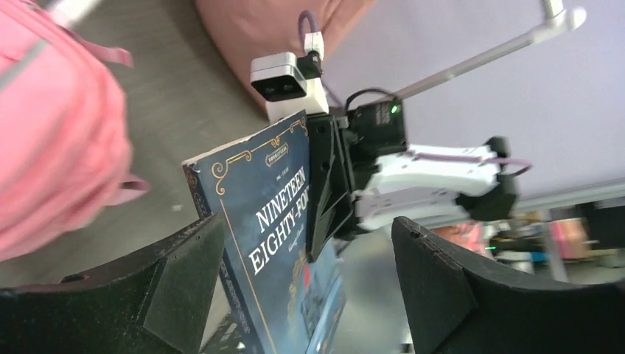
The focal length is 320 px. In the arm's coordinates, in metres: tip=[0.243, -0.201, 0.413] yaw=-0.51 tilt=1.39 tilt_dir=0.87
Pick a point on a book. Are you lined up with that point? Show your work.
Book: pixel (273, 243)
Going straight down, the gripper lands at: (242, 238)
Gap right in the image ~ 0.031 m
Gap up in the image ~ 0.004 m
Image right, in the arm's axes = (cos(yaw), sin(yaw)) = (cos(-0.51), sin(-0.51)) = (0.873, -0.488)
Image up, in the arm's axes = (-sin(yaw), cos(yaw)) = (0.488, 0.873)
Move = gap right * image right + gap up * image up = 0.031 * (0.873, -0.488) + 0.004 * (0.488, 0.873) = (0.029, -0.012) m
New position = tip + move = (0.243, -0.201) + (0.029, -0.012) = (0.272, -0.213) m
Distance to move = sqrt(0.029**2 + (-0.012)**2) = 0.031 m
Lined up (within 0.02 m)? 0.031 >= 0.02, so no
